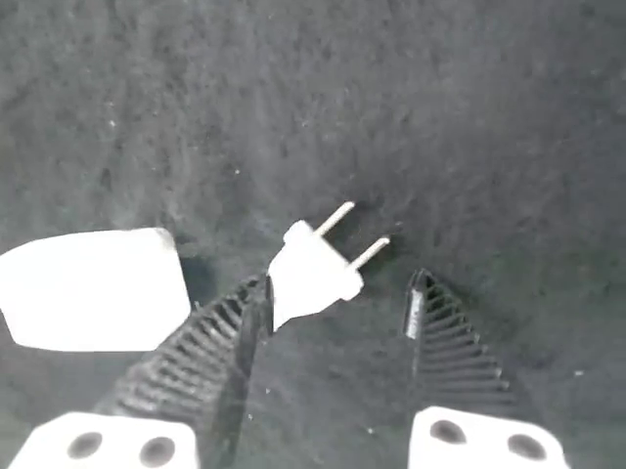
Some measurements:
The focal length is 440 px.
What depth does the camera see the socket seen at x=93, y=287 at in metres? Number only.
0.130
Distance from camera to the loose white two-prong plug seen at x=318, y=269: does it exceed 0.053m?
yes
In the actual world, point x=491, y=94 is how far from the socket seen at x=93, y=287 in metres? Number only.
0.120
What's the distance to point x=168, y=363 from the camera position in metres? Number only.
0.091
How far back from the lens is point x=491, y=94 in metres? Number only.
0.108
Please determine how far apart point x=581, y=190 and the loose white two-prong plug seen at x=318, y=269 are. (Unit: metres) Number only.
0.068
